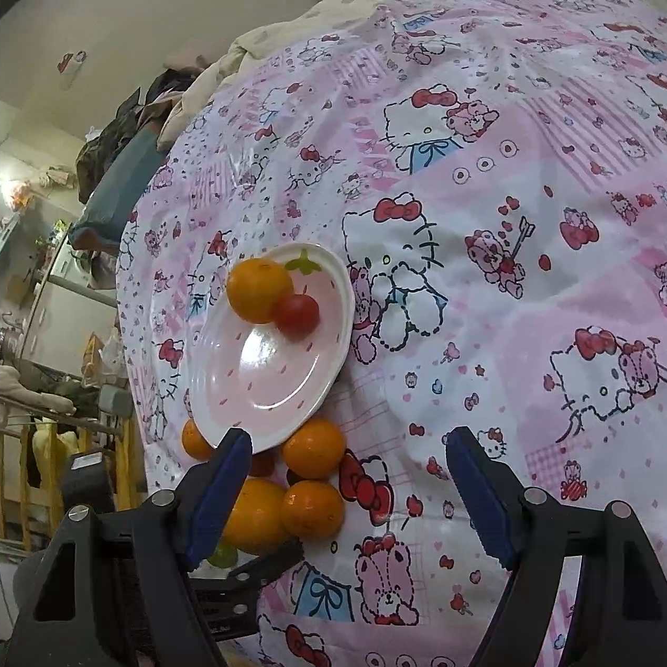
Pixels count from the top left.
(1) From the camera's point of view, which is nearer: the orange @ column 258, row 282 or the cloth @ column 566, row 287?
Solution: The cloth
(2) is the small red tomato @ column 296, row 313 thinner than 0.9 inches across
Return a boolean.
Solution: False
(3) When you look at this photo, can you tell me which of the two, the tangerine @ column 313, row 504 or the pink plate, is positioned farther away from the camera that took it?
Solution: The pink plate
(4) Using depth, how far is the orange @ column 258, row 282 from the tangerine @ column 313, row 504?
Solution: 7.2 inches
